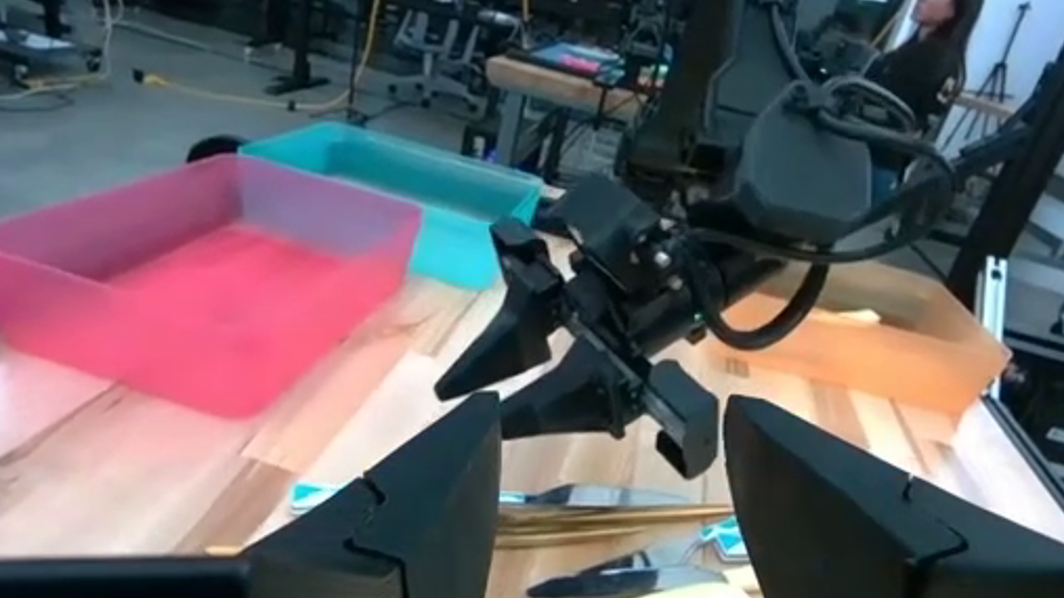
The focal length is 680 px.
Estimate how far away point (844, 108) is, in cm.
30.8
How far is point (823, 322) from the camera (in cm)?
55.7
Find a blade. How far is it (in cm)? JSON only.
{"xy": [615, 584], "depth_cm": 32.9}
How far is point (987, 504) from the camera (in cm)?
47.2
